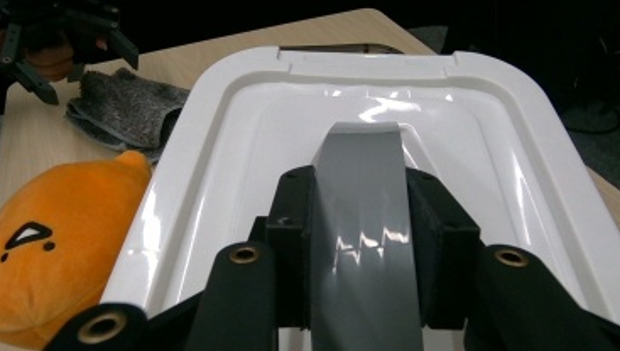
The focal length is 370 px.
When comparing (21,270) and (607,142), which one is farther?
(607,142)

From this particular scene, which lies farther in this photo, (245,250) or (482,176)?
(482,176)

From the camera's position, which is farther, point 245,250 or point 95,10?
point 95,10

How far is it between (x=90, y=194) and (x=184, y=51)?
38.8 centimetres

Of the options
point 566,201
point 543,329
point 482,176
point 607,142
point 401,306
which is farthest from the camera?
point 607,142

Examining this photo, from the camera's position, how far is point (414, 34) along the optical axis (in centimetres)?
164.2

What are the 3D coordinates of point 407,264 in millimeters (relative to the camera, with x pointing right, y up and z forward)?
(21, -19, 78)

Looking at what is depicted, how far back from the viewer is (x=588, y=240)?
120 millimetres

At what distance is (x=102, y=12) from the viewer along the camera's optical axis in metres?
0.405

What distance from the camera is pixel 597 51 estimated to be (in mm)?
1439

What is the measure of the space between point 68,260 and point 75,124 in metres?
0.275

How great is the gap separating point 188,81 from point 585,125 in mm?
1675

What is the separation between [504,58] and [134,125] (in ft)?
5.313

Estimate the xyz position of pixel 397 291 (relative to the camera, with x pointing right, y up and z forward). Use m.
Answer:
(0.018, -0.024, 0.075)

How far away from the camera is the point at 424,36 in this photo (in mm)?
1657

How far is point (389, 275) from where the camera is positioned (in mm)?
77

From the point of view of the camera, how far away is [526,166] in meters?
0.165

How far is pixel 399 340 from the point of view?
0.232ft

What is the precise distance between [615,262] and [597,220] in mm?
22

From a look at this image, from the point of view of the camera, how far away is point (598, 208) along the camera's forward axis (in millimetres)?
135

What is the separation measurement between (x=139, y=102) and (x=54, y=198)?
198 millimetres

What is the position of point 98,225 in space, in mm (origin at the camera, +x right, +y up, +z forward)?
(-139, -33, 244)

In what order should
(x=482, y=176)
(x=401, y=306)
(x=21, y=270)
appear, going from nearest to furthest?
(x=401, y=306)
(x=482, y=176)
(x=21, y=270)
